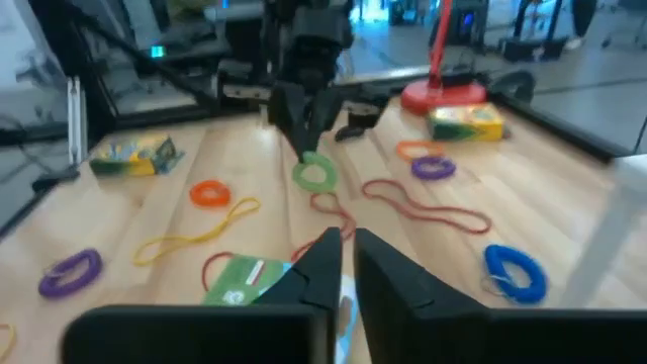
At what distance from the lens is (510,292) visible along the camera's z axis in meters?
0.250

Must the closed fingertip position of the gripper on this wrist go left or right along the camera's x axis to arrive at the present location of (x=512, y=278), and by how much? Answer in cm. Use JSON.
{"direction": "right", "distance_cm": 14.3}

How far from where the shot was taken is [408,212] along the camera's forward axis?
35.4 centimetres

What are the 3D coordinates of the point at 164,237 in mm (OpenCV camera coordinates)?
(-171, 58, 356)

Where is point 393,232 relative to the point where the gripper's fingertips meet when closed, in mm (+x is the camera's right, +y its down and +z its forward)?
(63, 30, 221)

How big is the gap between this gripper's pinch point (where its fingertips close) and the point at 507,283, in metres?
0.209

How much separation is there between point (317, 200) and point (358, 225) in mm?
67

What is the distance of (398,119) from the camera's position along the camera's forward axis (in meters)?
0.569

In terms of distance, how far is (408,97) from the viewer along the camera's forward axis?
0.597 meters

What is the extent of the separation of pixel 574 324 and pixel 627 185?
0.574ft

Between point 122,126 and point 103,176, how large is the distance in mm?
188

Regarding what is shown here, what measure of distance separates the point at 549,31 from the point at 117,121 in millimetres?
4476

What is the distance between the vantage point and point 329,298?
6.2 centimetres

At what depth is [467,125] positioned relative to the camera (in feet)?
1.542

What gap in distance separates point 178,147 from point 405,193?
1.276ft

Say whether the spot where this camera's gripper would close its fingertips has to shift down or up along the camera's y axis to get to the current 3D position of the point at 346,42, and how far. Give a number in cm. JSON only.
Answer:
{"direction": "up", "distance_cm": 15.7}

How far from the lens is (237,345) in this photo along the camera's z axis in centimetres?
3.4

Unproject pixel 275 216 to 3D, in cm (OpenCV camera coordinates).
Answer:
(-5.1, 3.7, 36.8)

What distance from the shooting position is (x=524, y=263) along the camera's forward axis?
27.3 centimetres

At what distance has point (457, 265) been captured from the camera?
0.286 m

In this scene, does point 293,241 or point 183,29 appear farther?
point 183,29

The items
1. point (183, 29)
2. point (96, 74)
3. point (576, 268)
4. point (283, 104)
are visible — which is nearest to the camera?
point (576, 268)

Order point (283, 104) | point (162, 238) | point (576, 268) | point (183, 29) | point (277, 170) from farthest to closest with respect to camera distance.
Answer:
point (183, 29)
point (277, 170)
point (162, 238)
point (283, 104)
point (576, 268)

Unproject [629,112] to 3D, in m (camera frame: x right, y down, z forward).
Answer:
(2.246, -0.517, 2.361)

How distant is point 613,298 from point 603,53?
471.9 cm

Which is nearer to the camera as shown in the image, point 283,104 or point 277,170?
point 283,104

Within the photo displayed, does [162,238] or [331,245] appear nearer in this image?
[331,245]
